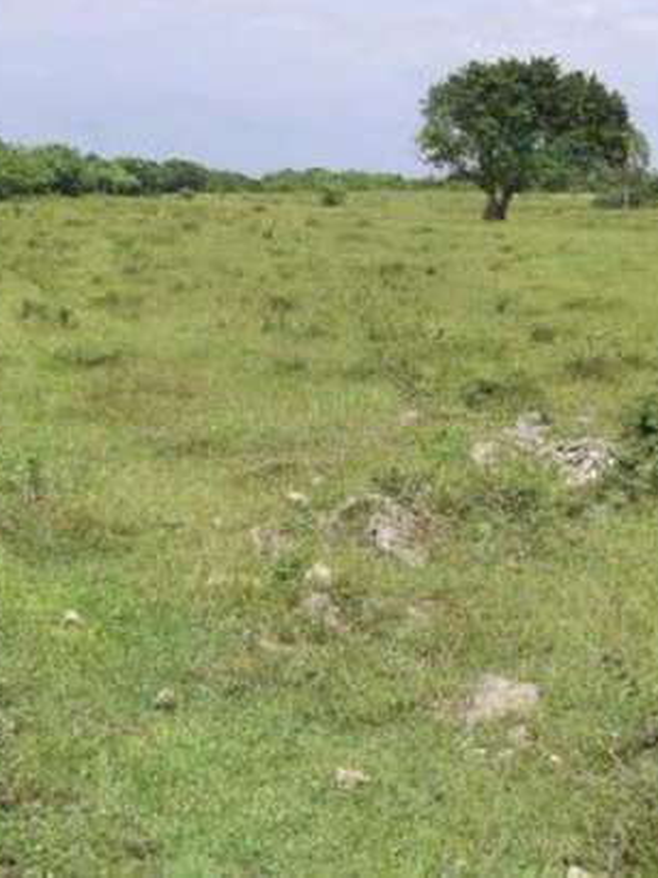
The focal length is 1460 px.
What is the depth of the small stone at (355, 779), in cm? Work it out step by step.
Edges: (334, 776), (371, 781)
Real size ≈ 20.9 cm
Size in pixels = sqrt((371 - 334)^2 + (781 - 776)^2) = 37 px
Distance = focal length * real size / size in pixels = 1460 * 20.9 / 37 = 824.7 cm
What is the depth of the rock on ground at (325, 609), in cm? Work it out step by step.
Edges: (308, 592), (337, 632)
Real size ≈ 36.8 cm
Size in pixels = sqrt((337 - 308)^2 + (632 - 592)^2) = 49 px
Distance = focal length * real size / size in pixels = 1460 * 36.8 / 49 = 1096.5 cm
